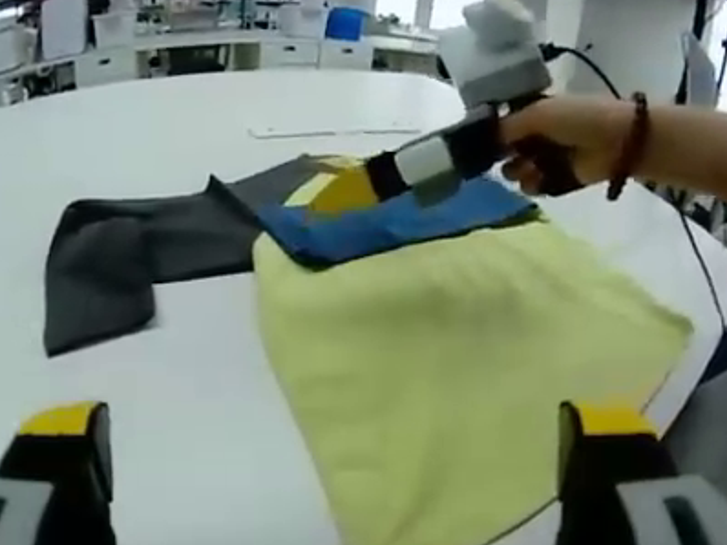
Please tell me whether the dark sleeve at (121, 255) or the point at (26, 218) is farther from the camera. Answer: The point at (26, 218)
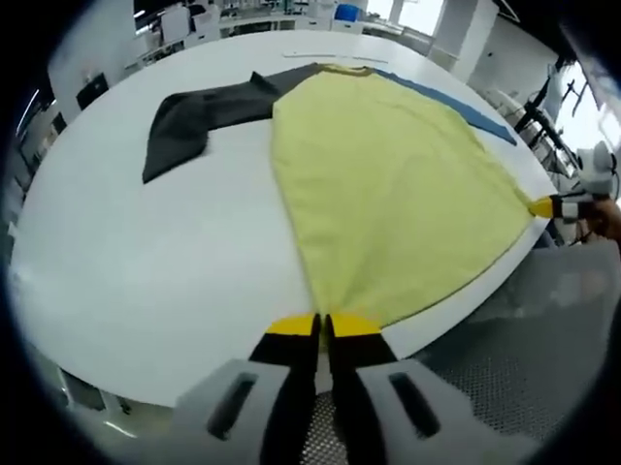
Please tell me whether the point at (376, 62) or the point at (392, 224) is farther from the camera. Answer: The point at (376, 62)
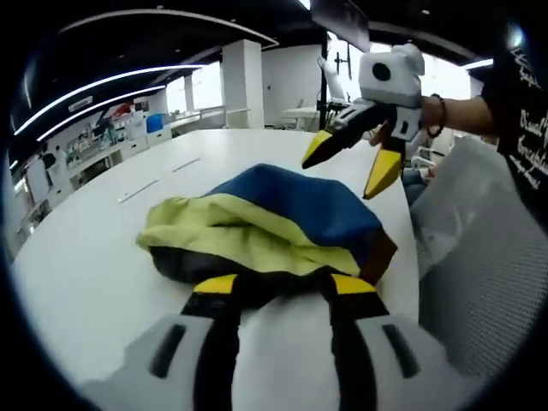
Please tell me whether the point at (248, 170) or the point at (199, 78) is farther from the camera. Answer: The point at (199, 78)
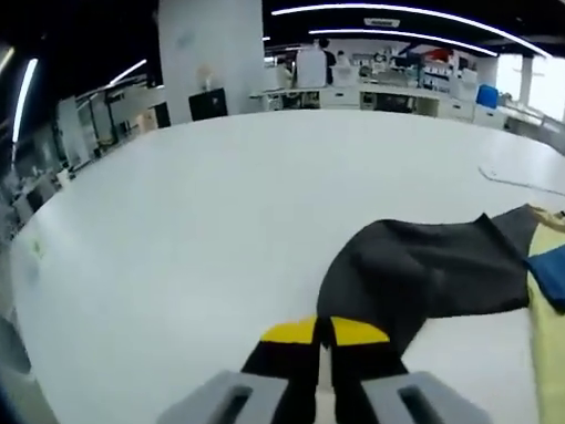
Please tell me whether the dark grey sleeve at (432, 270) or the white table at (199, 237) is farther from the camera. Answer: The white table
